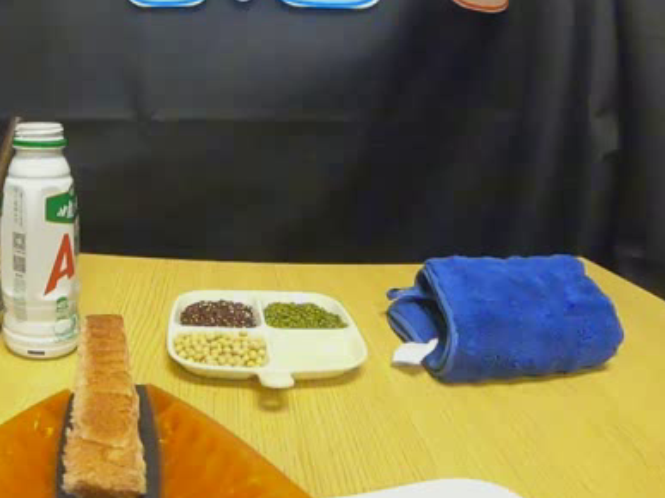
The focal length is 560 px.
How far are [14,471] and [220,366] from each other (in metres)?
0.324

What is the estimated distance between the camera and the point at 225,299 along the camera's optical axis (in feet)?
1.773

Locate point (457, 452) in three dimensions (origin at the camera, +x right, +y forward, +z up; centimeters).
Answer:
(9.9, 36.1, -15.8)

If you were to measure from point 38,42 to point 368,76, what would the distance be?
467 mm

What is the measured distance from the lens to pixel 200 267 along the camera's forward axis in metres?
0.659

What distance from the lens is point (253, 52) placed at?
0.714 meters

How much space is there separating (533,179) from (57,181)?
0.761m

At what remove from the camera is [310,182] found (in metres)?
0.788

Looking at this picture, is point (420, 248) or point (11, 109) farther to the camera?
point (420, 248)

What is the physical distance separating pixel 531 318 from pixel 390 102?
0.459 m

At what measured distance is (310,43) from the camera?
731mm

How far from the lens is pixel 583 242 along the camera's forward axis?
35.95 inches

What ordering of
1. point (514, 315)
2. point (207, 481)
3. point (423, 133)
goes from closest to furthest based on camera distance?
point (207, 481) < point (514, 315) < point (423, 133)

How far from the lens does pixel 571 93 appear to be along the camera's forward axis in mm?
864

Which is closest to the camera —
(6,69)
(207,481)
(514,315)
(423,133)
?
(207,481)

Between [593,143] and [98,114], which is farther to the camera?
[593,143]

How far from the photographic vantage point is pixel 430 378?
0.459m

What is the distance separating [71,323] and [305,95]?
19.37 inches

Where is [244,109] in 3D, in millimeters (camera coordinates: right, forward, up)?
(-113, 732, 215)

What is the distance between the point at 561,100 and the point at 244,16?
54.5 centimetres

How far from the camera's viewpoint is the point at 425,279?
1.770 feet

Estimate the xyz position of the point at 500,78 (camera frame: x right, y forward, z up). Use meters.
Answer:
(0.286, 0.832, 0.285)

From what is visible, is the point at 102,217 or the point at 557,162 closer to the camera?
the point at 102,217
